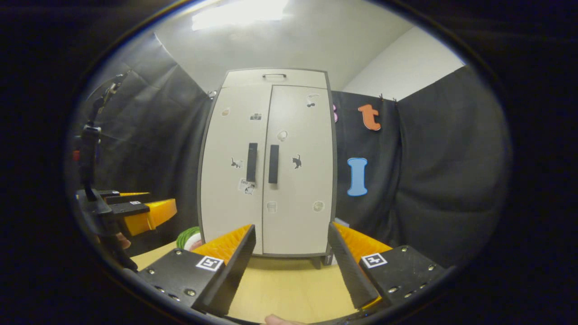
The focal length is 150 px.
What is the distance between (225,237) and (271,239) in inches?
16.31

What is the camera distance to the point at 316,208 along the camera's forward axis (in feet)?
1.579

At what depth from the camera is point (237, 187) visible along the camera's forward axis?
474 millimetres

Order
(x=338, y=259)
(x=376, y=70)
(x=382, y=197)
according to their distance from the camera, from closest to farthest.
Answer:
(x=338, y=259) → (x=382, y=197) → (x=376, y=70)

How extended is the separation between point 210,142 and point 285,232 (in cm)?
47.1

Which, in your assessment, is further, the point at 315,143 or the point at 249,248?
the point at 315,143

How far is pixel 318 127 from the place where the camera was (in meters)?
0.530

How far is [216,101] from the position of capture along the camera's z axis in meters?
0.528

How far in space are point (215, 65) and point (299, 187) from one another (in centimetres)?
254.8

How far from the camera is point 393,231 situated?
0.858 meters

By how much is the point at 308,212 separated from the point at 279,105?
0.479m

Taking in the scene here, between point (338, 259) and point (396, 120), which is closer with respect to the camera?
point (338, 259)

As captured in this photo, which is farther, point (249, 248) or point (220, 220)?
point (220, 220)

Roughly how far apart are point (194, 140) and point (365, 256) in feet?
4.343

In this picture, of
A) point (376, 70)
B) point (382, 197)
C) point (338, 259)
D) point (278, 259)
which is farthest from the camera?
point (376, 70)

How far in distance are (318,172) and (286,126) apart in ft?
0.731

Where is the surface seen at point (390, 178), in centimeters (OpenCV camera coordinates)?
(77.4, 10.5, 91.6)

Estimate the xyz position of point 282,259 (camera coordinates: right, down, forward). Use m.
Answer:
(-0.032, 0.507, 0.559)

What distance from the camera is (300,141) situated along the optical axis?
0.514 m

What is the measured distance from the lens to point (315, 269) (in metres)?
0.463

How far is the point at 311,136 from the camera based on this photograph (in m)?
0.520

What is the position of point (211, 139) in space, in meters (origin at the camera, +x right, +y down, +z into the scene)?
(-0.304, -0.116, 0.497)

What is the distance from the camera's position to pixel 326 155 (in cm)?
51.4
